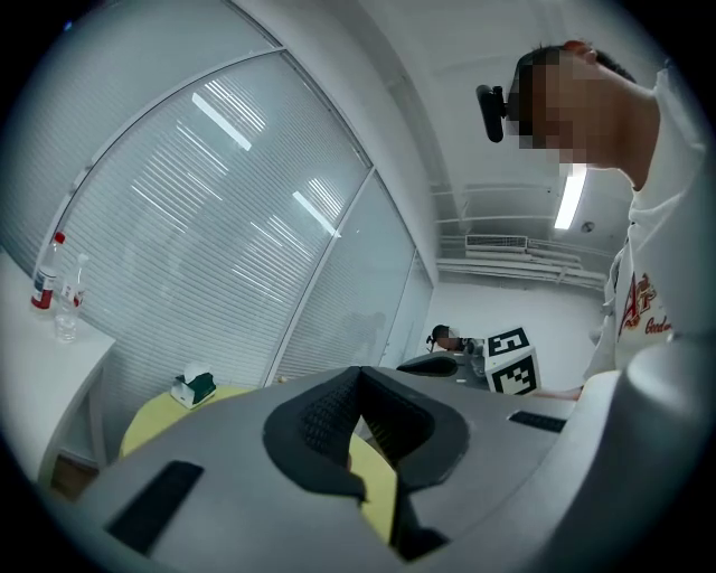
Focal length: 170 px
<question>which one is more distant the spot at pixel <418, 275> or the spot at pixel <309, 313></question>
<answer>It's the spot at pixel <418, 275>.</answer>
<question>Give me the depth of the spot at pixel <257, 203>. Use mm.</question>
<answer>About 633 mm.</answer>
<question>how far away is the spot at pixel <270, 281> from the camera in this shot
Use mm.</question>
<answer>The camera is 725 mm from the spot at pixel <270, 281>.</answer>
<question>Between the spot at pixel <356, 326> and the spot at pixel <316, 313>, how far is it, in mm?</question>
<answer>Best guess: 388 mm.</answer>
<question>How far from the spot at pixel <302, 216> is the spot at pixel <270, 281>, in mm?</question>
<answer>That's roughly 368 mm.</answer>
